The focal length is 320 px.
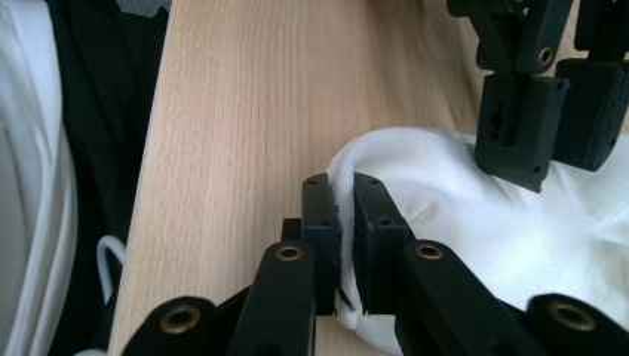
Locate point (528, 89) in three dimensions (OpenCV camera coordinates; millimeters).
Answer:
(58, -24, 86)

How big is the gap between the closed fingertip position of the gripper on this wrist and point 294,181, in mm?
17

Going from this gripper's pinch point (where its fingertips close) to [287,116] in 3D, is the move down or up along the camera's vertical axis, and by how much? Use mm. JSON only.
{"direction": "up", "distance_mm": 30}

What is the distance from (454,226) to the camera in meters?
0.108

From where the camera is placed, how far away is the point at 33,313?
0.120m

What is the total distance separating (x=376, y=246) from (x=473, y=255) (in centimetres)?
5.4

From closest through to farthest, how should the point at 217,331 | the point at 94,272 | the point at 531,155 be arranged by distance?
1. the point at 217,331
2. the point at 531,155
3. the point at 94,272

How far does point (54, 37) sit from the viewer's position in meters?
0.161

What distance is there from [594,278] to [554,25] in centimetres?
8.8

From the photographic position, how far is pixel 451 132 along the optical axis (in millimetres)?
124

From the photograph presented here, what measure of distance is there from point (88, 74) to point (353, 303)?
168mm

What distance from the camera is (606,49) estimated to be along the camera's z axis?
0.380 feet

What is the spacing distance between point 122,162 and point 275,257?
121mm

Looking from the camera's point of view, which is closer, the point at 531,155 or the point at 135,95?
the point at 531,155

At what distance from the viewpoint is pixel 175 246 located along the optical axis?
101mm

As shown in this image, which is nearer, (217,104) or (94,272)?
(217,104)

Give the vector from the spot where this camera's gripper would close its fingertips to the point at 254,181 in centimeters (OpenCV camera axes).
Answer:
(-3.0, -0.5, 0.1)

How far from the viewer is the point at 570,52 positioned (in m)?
0.178

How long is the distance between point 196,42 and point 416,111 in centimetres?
9.6

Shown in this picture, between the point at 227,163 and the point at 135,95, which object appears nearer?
the point at 227,163

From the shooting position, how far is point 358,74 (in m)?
0.141

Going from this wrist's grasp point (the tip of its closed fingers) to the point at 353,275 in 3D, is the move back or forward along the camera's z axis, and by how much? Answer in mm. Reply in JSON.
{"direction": "back", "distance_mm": 30}

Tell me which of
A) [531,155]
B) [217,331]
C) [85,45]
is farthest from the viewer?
[85,45]

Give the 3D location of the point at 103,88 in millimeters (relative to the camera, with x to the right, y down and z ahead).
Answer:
(-106, -45, 160)

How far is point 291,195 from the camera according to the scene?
4.50 inches

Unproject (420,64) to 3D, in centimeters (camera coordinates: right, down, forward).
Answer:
(5.0, -5.3, 15.1)

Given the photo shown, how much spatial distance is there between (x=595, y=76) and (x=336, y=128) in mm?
94
